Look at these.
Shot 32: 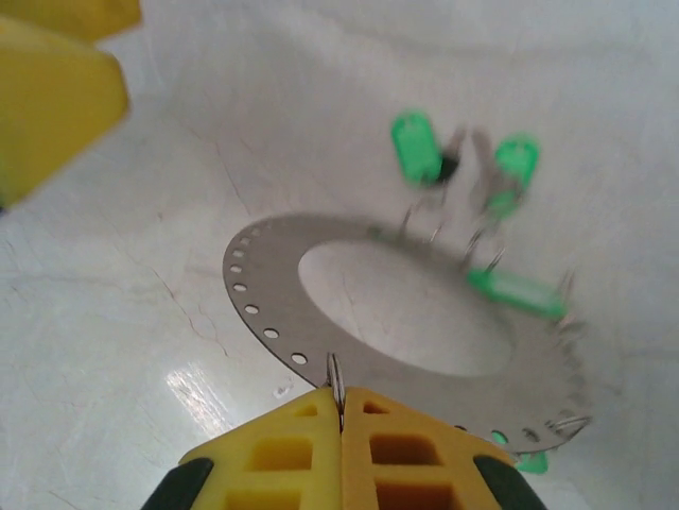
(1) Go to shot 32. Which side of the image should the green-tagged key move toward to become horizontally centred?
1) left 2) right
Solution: 1
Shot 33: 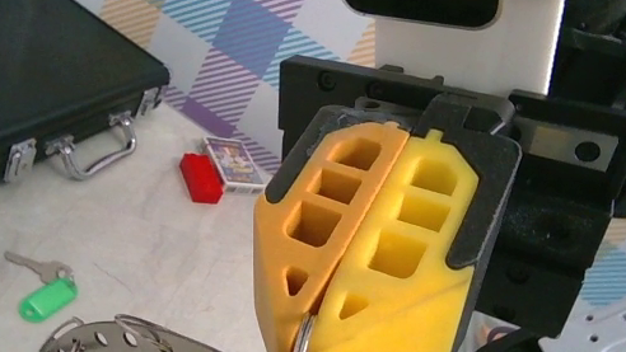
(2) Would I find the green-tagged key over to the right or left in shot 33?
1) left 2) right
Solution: 1
